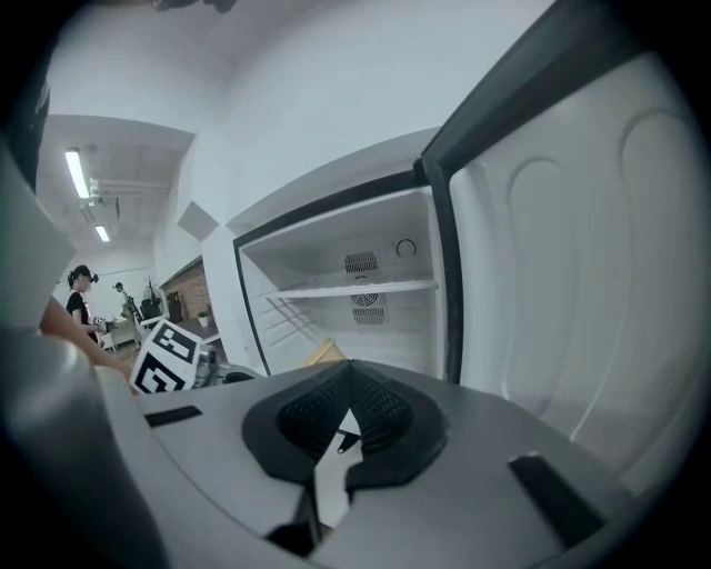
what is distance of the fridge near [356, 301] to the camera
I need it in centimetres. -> 45.8 cm
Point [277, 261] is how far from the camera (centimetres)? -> 40.2 cm
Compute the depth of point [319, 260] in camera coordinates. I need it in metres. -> 0.488 m
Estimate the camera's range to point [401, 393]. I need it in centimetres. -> 6.5 cm
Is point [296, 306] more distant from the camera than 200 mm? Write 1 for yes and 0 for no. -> 1
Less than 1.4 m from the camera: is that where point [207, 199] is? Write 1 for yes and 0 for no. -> 1
